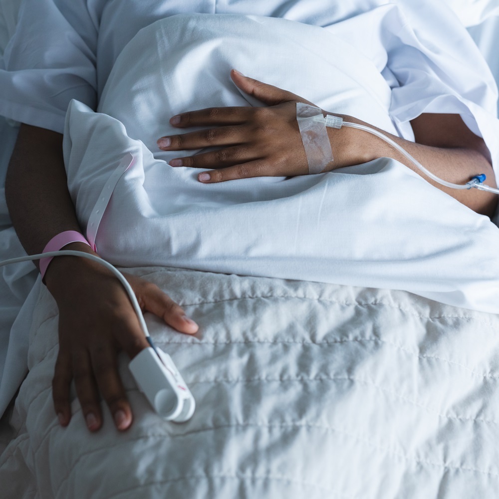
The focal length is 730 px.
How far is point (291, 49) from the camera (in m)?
0.96
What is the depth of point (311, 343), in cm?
77.3
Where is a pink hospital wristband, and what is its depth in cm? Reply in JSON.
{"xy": [59, 245], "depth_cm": 86.8}
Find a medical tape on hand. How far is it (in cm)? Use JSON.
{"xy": [314, 137], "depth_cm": 94.0}
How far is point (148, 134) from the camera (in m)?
0.93
